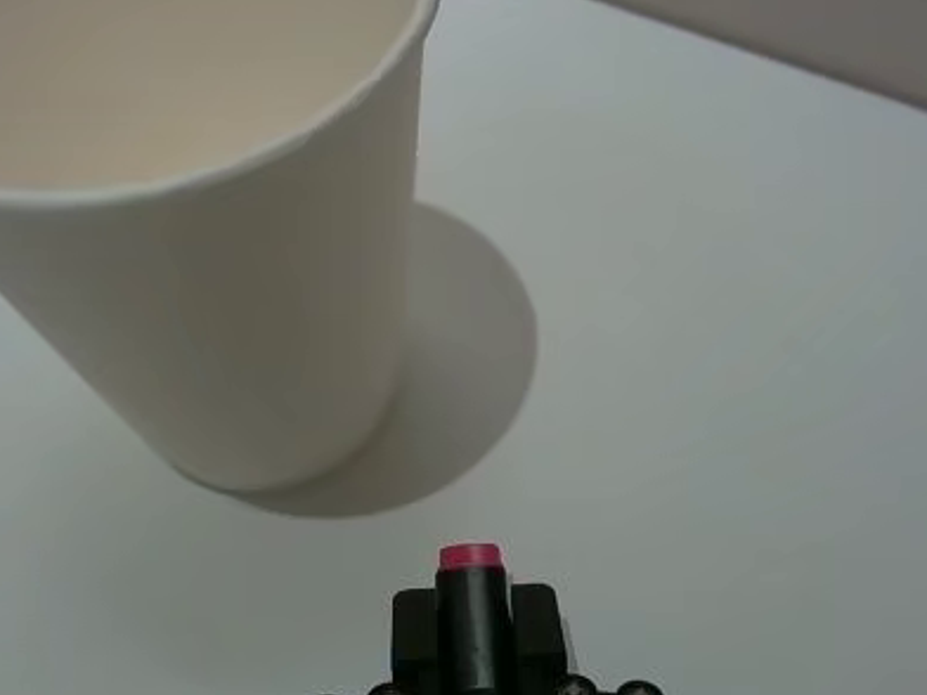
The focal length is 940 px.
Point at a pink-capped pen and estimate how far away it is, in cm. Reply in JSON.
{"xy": [467, 677], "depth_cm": 14.8}
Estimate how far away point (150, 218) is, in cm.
10.8
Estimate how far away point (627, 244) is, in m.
0.24
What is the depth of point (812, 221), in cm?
24.6
